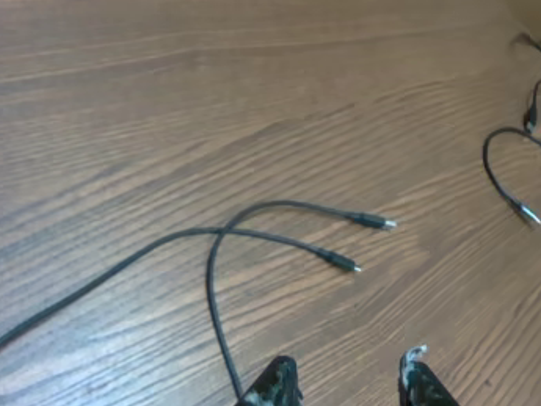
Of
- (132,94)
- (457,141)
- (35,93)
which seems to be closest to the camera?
(35,93)

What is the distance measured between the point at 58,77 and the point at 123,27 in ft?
0.294

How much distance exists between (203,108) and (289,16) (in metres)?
0.199

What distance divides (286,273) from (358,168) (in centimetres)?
15.3

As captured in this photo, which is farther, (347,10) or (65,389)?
(347,10)

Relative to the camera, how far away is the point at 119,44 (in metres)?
0.495

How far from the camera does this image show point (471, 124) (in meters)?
0.641

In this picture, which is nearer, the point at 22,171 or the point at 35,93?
the point at 22,171

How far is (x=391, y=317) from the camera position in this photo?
44.6 cm

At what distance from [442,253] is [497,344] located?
10.4cm

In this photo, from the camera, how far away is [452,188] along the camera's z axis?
0.561m

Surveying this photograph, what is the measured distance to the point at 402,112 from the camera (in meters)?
0.598

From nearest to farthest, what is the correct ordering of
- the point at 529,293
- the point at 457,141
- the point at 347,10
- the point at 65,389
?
the point at 65,389 < the point at 529,293 < the point at 457,141 < the point at 347,10

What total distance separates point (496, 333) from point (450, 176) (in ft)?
0.612

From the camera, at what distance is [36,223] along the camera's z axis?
38.5 centimetres

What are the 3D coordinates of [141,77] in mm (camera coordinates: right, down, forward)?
(-113, -113, 484)

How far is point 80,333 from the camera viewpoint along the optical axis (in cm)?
35.8

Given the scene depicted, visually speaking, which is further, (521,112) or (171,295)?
(521,112)

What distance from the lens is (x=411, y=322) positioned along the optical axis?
0.451 m

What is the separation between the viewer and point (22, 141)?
0.413 m

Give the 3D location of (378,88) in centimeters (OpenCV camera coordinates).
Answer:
(13.1, -13.8, 60.4)

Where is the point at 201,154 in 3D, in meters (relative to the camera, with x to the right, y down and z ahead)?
(-0.058, -0.043, 0.464)

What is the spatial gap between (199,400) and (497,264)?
1.135ft
